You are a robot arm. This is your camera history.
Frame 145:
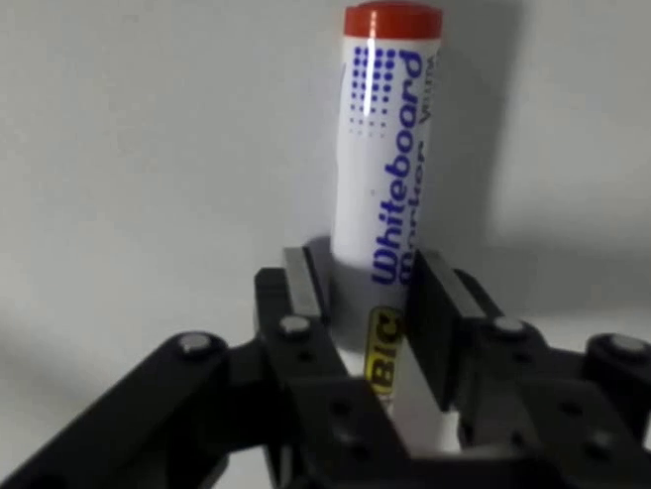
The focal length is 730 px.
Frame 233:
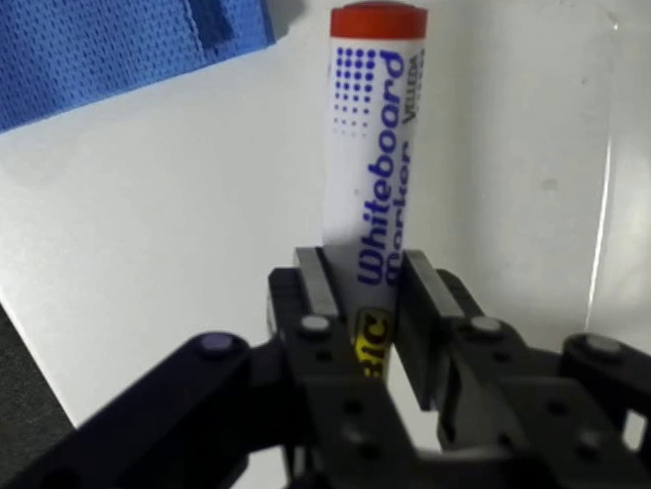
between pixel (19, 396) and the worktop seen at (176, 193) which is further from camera pixel (19, 396)
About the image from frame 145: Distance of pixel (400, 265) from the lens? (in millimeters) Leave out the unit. 167
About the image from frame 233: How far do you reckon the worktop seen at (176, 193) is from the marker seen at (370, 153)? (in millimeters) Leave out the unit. 158
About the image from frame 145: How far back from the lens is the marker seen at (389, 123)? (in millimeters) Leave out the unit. 155
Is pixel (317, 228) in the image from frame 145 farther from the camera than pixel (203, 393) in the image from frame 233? Yes
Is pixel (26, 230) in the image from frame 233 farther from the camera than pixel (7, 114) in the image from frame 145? Yes
